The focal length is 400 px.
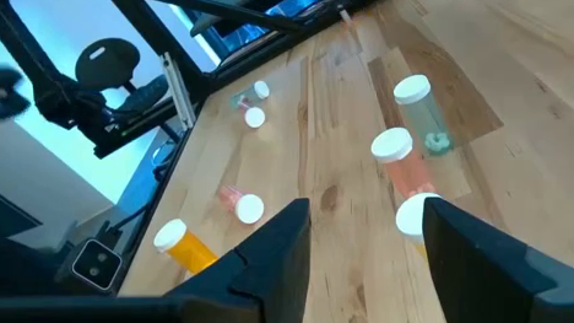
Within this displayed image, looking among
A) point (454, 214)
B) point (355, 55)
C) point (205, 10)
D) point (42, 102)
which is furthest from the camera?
point (42, 102)

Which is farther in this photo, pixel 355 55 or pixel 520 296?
pixel 355 55

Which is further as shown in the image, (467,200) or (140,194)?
(140,194)

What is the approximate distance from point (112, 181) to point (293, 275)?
2530mm

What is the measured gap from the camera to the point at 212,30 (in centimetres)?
103.1

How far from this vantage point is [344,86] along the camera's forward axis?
1.582 ft

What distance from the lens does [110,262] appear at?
43.9 cm

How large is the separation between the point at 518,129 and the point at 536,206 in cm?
7.3

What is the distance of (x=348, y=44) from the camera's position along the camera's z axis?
1.863 feet

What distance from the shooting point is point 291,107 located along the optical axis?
52.3 centimetres

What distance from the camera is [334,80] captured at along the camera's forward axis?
1.673ft

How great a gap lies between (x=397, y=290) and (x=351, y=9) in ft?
1.772

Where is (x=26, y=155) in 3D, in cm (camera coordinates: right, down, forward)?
(-131.6, -3.6, 218.8)

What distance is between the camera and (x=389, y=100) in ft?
1.310

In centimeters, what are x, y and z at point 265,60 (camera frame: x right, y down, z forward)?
(-3.7, -18.5, 73.2)

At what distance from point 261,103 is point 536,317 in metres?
0.555

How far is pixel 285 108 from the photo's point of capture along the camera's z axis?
53.0 cm

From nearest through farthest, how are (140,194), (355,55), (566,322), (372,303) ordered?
(566,322) < (372,303) < (355,55) < (140,194)

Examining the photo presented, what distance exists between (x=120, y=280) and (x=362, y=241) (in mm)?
280

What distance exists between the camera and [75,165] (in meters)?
2.295

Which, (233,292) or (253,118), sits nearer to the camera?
(233,292)

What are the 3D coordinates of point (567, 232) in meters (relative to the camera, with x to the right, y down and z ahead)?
(0.152, 0.039, 0.199)

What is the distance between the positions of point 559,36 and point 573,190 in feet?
0.577
